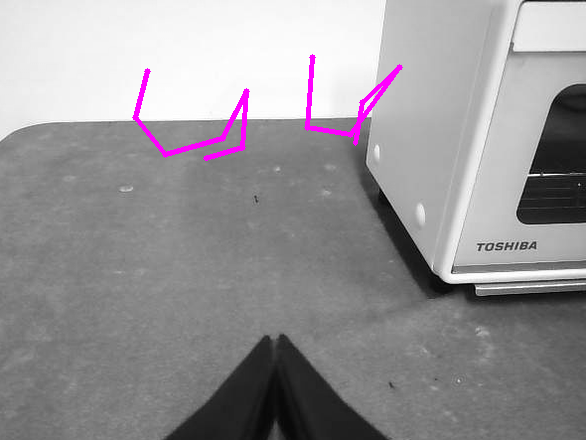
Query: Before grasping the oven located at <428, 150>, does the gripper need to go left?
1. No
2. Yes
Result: 1
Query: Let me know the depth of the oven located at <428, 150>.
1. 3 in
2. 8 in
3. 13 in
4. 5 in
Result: 3
